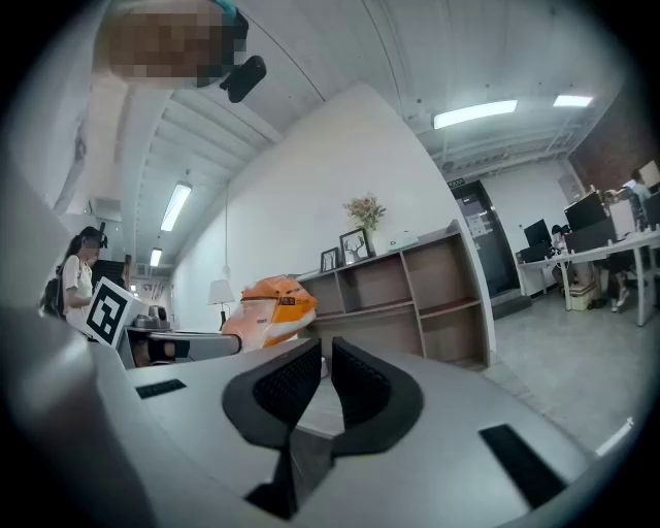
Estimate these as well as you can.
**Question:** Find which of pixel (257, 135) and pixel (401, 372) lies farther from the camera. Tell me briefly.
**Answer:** Between pixel (257, 135) and pixel (401, 372), the object deeper in the scene is pixel (257, 135).

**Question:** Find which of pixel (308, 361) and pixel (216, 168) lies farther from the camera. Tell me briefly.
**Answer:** Between pixel (308, 361) and pixel (216, 168), the object deeper in the scene is pixel (216, 168).

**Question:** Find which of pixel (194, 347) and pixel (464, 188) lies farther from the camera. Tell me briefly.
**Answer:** Between pixel (194, 347) and pixel (464, 188), the object deeper in the scene is pixel (464, 188).

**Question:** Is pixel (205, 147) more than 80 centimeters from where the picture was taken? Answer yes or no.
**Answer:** yes

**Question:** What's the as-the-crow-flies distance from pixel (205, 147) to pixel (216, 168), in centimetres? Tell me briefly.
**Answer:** The vector from pixel (205, 147) to pixel (216, 168) has a length of 28 centimeters.

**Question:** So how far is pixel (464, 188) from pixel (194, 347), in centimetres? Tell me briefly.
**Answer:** Measured in 3D, the distance from pixel (464, 188) to pixel (194, 347) is 368 centimeters.

